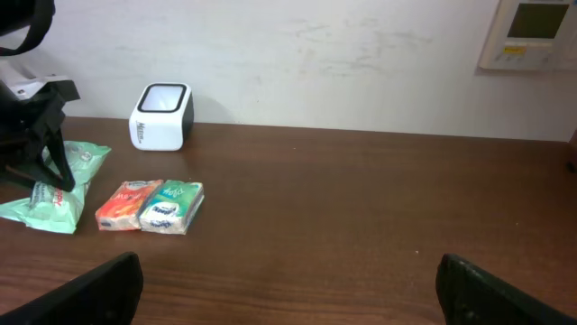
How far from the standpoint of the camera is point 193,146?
53.9 centimetres

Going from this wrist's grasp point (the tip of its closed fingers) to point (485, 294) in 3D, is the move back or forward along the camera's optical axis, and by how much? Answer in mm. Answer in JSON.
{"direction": "back", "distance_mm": 24}

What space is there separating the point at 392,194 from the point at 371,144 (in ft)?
0.532

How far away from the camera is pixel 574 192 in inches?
17.65

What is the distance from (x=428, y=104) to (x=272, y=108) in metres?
0.319

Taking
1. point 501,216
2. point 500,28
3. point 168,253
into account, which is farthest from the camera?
point 500,28

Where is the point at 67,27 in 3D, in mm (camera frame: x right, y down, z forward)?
(-421, -257, 557)

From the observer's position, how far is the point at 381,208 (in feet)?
1.310

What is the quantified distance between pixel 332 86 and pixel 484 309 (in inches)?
21.60

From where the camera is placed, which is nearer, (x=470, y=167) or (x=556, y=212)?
(x=556, y=212)

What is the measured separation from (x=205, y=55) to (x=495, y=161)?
58.1cm

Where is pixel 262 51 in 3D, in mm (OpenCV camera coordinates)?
(-44, -210, 562)

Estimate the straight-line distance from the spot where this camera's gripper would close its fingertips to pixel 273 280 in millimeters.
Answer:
215

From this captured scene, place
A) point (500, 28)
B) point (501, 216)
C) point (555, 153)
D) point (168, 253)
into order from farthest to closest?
point (555, 153), point (500, 28), point (501, 216), point (168, 253)

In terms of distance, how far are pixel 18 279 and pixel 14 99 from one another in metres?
0.172

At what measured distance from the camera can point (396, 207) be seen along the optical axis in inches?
15.85

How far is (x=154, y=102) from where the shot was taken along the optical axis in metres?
0.523

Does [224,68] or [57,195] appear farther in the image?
[224,68]

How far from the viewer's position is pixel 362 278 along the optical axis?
0.975 feet

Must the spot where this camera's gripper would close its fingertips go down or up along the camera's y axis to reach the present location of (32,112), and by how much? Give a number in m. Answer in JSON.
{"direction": "up", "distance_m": 0.081}

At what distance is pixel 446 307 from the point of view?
0.088 m

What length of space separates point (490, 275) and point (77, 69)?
0.743 metres

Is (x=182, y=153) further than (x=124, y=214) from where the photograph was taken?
Yes

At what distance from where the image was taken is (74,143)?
357mm

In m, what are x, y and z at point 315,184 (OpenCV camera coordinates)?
(0.045, 0.035, 0.442)

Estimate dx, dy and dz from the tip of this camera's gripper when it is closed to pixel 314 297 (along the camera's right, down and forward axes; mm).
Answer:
(27, 94, 182)

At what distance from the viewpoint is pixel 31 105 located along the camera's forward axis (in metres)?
0.278
